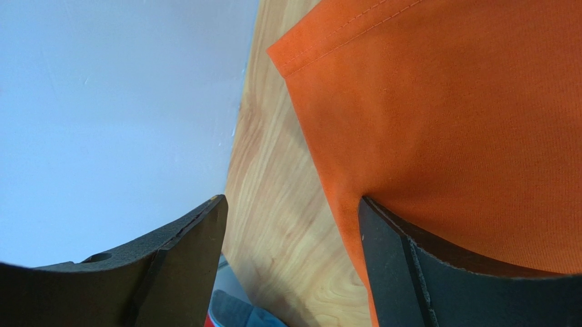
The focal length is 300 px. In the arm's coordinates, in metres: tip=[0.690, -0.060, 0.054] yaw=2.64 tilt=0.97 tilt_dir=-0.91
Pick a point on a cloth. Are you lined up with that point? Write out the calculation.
Cloth: at (433, 82)
Spot straight below the gripper: (334, 185)
Offset right in the picture ~ 0.040 m
Offset up in the picture ~ 0.066 m
Picture right, in the arm's axes = (cos(yaw), sin(yaw)) = (cos(2.64), sin(2.64)) = (-0.877, 0.481)
Picture up, in the arm's axes = (-sin(yaw), cos(yaw)) = (-0.481, -0.877)
Move = offset right * picture right + offset up * picture up = 0.040 * (-0.877, 0.481) + 0.066 * (-0.481, -0.877) = (-0.067, -0.039) m
Target = tip + move = (0.690, -0.060) + (-0.067, -0.039) = (0.623, -0.099) m
Length of the move = sqrt((-0.067)**2 + (-0.039)**2) = 0.078 m
Lined up (within 0.02 m)? 0.078 >= 0.02, so no
